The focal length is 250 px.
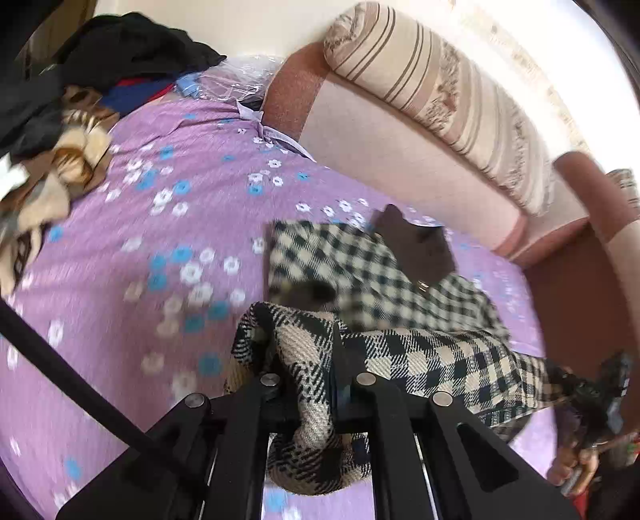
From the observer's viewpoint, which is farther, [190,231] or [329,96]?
[329,96]

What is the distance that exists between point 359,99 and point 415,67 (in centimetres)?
14.1

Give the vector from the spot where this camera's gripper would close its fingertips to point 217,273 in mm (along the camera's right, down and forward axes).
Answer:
(-110, -27, 121)

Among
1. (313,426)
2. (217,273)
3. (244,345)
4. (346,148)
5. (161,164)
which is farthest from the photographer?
(346,148)

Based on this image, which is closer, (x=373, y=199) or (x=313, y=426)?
(x=313, y=426)

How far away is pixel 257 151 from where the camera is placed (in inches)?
15.75

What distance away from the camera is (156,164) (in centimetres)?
28.3

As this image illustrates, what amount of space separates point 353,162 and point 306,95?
175 mm

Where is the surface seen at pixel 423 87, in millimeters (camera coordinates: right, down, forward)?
(206, -351, 352)

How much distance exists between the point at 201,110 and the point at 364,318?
0.437 meters

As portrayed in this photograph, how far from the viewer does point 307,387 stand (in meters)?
0.076

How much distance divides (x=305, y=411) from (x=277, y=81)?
556 mm

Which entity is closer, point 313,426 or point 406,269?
point 313,426

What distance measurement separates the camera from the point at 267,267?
28.3 cm

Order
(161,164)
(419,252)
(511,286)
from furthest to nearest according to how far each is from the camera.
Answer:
(511,286), (419,252), (161,164)

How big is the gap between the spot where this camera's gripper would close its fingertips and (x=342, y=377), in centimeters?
5.0

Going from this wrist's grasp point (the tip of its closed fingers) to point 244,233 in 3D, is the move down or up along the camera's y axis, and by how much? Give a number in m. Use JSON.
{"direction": "up", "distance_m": 0.075}

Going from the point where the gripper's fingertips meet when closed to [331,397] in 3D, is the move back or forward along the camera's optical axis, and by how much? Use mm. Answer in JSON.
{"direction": "back", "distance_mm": 55}

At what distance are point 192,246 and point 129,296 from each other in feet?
0.309

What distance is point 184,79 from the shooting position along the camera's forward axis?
1.215 feet

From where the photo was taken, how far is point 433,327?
0.311 metres

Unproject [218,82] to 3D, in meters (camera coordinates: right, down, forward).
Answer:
(-0.223, -0.409, 0.399)

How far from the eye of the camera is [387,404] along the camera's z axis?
6.6 cm

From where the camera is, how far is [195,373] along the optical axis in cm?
18.8

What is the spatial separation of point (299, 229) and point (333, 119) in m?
0.280

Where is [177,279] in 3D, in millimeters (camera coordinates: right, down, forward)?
(-148, 14, 226)

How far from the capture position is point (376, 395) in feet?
0.233
